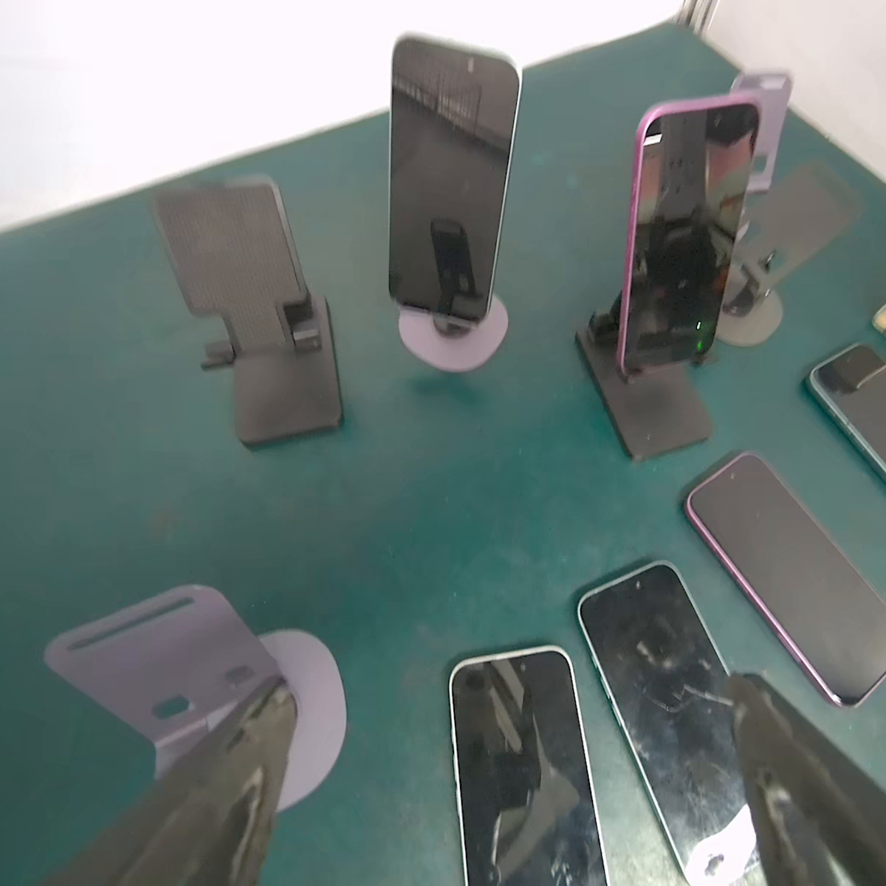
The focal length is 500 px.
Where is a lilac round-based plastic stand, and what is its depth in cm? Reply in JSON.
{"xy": [452, 352], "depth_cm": 38.8}
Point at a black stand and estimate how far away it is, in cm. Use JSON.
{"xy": [225, 229], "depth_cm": 28.4}
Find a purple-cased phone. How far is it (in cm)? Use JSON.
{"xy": [840, 632], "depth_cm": 31.1}
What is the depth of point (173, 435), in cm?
34.5
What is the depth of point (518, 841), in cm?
25.6
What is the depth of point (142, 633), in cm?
18.3
